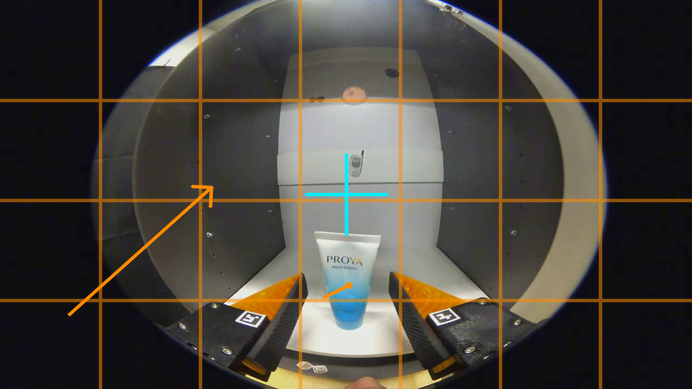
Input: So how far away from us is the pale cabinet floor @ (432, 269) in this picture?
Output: 26 centimeters
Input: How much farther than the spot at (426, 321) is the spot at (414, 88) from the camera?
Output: 24 centimeters
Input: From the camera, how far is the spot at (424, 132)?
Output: 31 centimeters
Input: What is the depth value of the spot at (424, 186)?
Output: 32 centimeters
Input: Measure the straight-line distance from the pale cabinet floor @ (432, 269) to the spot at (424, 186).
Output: 18 centimeters
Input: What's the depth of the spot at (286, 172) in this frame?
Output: 34 centimeters
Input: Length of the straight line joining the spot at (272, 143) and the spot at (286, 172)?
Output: 7 centimeters
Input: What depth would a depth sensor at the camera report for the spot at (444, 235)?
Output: 31 centimeters
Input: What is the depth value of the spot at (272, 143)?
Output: 31 centimeters
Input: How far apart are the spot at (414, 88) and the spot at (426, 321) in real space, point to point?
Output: 45 centimeters
